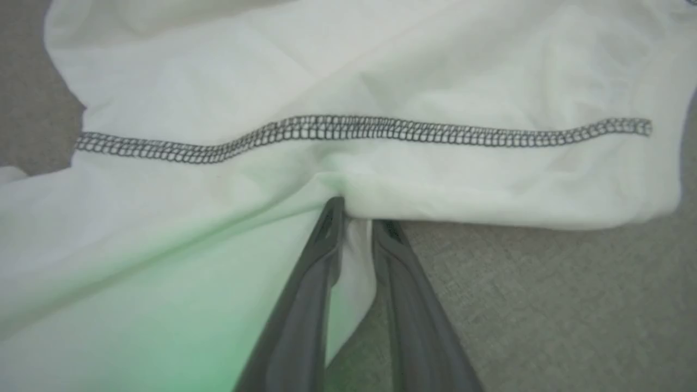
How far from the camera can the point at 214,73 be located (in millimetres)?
151

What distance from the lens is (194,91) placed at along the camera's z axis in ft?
0.495

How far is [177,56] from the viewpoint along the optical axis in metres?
0.150

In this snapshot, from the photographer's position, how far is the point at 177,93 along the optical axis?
0.489 feet

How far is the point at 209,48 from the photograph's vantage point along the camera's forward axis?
0.494 ft

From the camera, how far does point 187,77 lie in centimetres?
15.0

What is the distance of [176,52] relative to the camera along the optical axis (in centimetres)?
15.0
